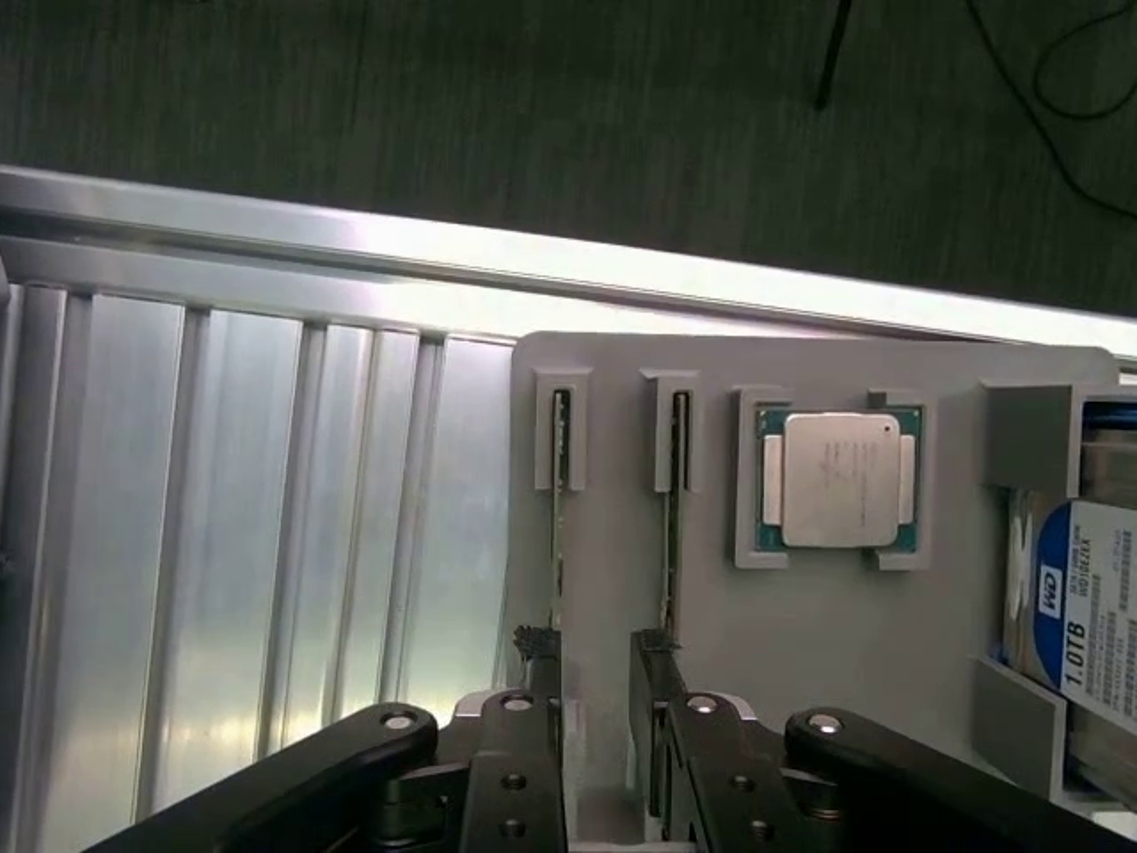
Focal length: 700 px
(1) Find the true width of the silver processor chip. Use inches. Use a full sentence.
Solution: The width across the silver processor chip works out to 1.5 inches.
